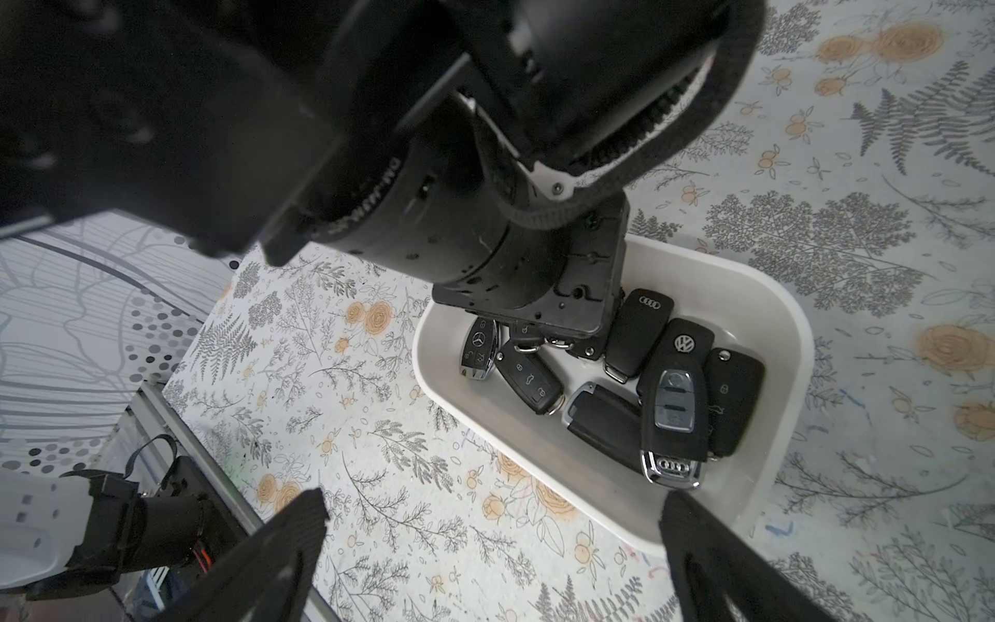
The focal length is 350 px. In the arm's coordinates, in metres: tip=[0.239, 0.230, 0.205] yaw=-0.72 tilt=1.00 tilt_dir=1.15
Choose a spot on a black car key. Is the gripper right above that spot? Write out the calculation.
Black car key: at (734, 372)
Where the gripper would land: (584, 507)
Gap right in the image ≈ 0.098 m
Gap up in the image ≈ 0.076 m
Image right, in the arm's axes = (cos(yaw), sin(yaw)) = (cos(-0.72), sin(-0.72)) = (0.752, -0.659)
Image up, in the arm's axes = (-sin(yaw), cos(yaw)) = (0.659, 0.752)
Move = gap right × image right + gap up × image up = 0.098 × (0.752, -0.659) + 0.076 × (0.659, 0.752) = (0.124, -0.007) m
Goal = tip + move = (0.239, 0.230) + (0.124, -0.007) = (0.363, 0.223) m
Length of the move = √(0.124² + (-0.007)²) = 0.124 m
Lined up (within 0.02 m)? 0.124 ≥ 0.02, so no
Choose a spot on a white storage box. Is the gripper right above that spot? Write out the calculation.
White storage box: at (723, 294)
Where the gripper would land: (584, 507)
Gap right in the image ≈ 0.101 m
Gap up in the image ≈ 0.119 m
Image right, in the arm's axes = (cos(yaw), sin(yaw)) = (cos(-0.72), sin(-0.72)) = (0.752, -0.659)
Image up, in the arm's axes = (-sin(yaw), cos(yaw)) = (0.659, 0.752)
Move = gap right × image right + gap up × image up = 0.101 × (0.752, -0.659) + 0.119 × (0.659, 0.752) = (0.154, 0.023) m
Goal = tip + move = (0.239, 0.230) + (0.154, 0.023) = (0.393, 0.253) m
Length of the move = √(0.154² + 0.023²) = 0.156 m
Lined up (within 0.02 m)? 0.156 ≥ 0.02, so no
